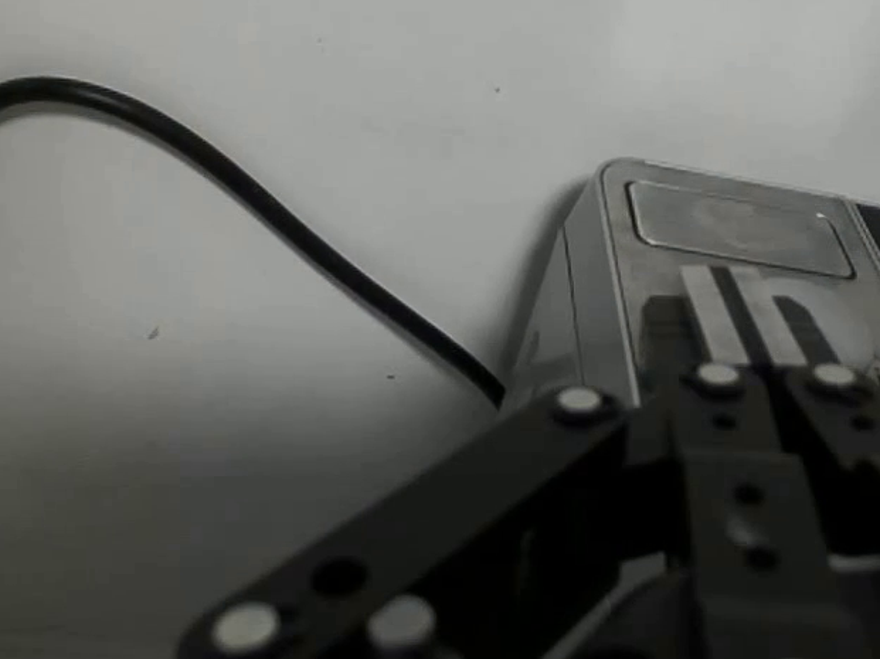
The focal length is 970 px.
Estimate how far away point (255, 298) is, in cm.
31.6
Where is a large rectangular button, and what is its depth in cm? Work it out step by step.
Pixel: (743, 226)
Edge pixels: (631, 210), (843, 247)
Apparent size = √((843 - 631)² + (247 - 210)²) = 215 px
Actual size ≈ 6.0 cm
Depth = focal length · actual size / apparent size = 970 · 6.0 / 215 = 27.1 cm
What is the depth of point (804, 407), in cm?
12.3
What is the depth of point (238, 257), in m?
0.306
